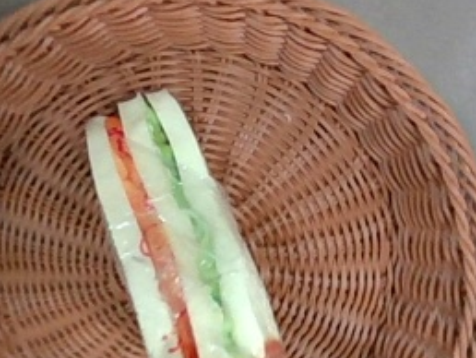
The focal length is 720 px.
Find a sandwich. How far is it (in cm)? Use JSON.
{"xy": [190, 274], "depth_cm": 28.2}
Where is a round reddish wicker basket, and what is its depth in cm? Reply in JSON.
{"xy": [338, 154], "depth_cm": 36.5}
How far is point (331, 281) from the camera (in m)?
0.370
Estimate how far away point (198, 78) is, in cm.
36.2
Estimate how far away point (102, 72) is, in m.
0.365
